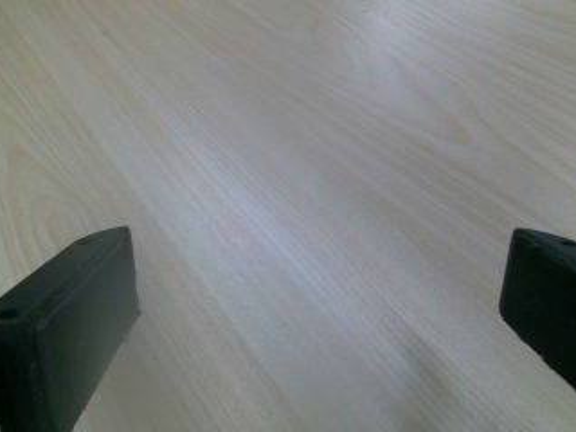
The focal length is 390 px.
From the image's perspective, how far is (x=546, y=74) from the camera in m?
0.20

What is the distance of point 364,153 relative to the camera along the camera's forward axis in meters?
0.18

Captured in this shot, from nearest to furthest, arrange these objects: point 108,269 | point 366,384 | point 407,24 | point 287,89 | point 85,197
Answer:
point 108,269, point 366,384, point 85,197, point 287,89, point 407,24

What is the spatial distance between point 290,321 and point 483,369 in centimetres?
6.5

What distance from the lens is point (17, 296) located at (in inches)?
2.57

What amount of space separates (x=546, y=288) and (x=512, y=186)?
0.318ft

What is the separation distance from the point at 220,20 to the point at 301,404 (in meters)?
0.22

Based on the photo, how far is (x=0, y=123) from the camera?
0.20 m

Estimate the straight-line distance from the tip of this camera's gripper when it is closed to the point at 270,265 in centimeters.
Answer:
4.3

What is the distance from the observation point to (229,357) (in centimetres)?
13.4

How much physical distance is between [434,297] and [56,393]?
119mm

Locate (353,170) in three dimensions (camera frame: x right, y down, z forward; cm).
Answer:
(2.9, -2.0, 17.3)

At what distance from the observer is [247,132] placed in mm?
188

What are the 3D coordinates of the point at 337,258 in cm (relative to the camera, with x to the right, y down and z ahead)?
(1.9, 1.6, 15.1)

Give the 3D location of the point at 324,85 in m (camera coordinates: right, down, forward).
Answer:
(0.019, -0.068, 0.202)

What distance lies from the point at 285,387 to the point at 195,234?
2.71 inches

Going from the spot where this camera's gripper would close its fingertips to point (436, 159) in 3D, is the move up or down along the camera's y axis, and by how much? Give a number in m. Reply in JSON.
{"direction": "up", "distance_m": 0.032}

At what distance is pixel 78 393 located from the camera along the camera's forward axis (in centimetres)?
7.1

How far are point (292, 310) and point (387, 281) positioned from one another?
37 millimetres

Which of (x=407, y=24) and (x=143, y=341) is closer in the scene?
(x=143, y=341)

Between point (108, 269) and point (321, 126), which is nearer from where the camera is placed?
point (108, 269)

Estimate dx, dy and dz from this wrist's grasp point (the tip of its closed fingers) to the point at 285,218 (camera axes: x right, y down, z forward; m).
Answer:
(-0.008, -0.005, 0.049)

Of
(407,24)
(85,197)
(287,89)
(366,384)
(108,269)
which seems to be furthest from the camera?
(407,24)

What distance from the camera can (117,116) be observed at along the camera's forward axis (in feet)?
0.65

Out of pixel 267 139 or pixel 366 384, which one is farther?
pixel 267 139

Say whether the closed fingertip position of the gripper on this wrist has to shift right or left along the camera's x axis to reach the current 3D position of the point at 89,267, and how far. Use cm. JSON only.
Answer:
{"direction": "left", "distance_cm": 4.6}

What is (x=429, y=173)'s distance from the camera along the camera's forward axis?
17.0 cm
